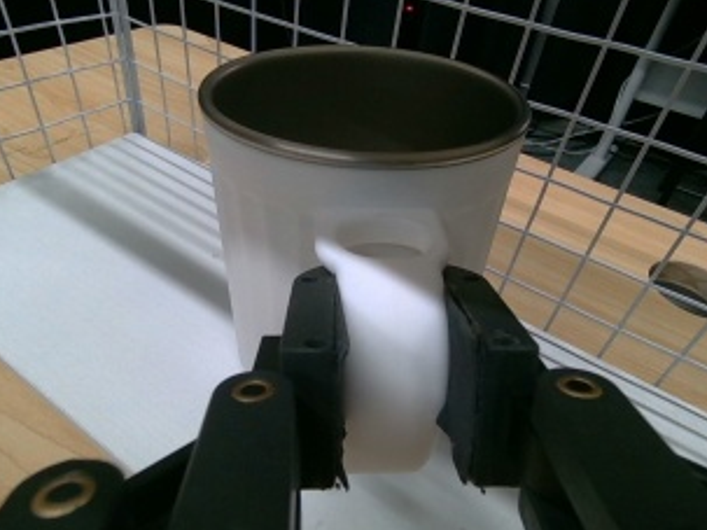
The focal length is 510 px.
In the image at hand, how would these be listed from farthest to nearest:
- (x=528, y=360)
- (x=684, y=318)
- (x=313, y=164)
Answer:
(x=684, y=318) → (x=313, y=164) → (x=528, y=360)

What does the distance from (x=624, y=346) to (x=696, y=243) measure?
13.5 cm

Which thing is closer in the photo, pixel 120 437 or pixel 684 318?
pixel 120 437

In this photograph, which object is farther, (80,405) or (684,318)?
(684,318)

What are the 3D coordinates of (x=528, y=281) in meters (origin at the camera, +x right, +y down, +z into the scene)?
(0.096, 0.009, 0.282)

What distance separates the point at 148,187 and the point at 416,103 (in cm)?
17.3

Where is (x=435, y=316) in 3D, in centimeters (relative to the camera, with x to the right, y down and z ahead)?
(1.3, 0.8, 8.3)

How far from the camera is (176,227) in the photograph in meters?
0.260

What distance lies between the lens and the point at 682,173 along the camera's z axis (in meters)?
1.737

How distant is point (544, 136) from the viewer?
1.951 m

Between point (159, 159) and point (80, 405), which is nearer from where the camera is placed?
point (80, 405)

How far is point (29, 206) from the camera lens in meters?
0.260

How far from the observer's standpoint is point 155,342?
0.205 meters

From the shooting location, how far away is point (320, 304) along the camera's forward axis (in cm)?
8.1

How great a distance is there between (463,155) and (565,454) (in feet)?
0.187

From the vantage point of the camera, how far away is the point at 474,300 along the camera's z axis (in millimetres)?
83

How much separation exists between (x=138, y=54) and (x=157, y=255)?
1.034 ft

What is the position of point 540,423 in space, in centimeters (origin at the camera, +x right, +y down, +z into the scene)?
(2.4, 2.0, 6.4)

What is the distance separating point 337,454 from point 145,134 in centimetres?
31.8

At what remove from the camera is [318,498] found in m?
0.165

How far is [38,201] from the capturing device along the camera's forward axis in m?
0.264

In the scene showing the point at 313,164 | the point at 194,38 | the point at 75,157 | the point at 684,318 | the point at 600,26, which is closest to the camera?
the point at 313,164

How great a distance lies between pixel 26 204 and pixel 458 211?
0.816 feet
